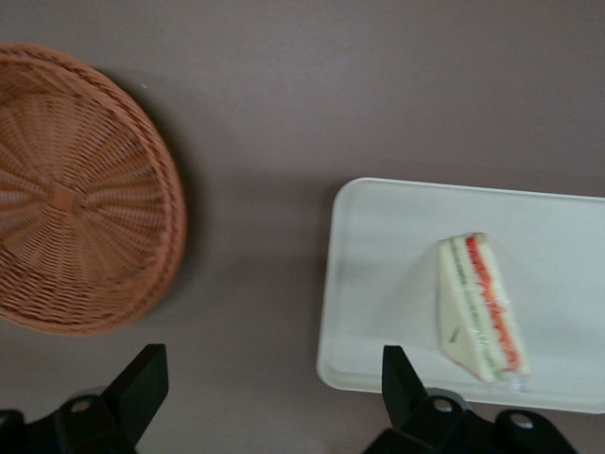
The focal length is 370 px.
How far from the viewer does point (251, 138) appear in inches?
15.08

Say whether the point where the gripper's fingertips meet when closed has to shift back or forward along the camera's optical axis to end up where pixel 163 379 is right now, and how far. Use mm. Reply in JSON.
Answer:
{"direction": "back", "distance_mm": 18}

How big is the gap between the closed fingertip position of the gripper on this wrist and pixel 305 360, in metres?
0.314

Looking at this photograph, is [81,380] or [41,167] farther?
[81,380]

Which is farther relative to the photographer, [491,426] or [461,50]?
[461,50]

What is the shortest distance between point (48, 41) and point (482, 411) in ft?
2.121

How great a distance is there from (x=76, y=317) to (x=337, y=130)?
35.1 centimetres

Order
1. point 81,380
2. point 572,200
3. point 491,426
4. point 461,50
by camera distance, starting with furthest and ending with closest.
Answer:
point 81,380 > point 572,200 > point 461,50 > point 491,426

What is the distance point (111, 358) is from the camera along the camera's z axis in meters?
0.474

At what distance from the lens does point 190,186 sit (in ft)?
1.313

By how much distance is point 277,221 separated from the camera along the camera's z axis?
40.8 cm

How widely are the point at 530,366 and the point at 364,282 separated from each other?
0.763 ft

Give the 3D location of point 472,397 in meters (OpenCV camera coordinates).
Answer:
(0.211, 0.209, 0.459)

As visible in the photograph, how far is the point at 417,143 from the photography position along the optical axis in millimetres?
375

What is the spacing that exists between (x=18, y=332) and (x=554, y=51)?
2.252ft

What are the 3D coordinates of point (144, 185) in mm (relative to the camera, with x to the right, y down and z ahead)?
(-171, -49, 389)

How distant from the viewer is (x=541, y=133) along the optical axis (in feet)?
1.200

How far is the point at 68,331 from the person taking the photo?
39.9 cm

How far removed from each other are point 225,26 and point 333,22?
0.104 meters

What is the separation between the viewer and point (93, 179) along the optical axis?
1.280ft

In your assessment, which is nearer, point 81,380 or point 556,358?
point 556,358

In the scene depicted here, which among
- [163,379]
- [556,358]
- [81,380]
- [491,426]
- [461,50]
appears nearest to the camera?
[491,426]

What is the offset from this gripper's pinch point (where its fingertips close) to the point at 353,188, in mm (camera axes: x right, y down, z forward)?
(63, -98, 227)

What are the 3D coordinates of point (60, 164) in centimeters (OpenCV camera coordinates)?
(-26.1, -7.2, 38.8)

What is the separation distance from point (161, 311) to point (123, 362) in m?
0.098

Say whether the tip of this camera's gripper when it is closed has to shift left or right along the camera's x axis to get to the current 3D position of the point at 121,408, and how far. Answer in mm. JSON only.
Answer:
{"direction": "left", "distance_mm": 44}

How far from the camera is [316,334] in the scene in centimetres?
44.6
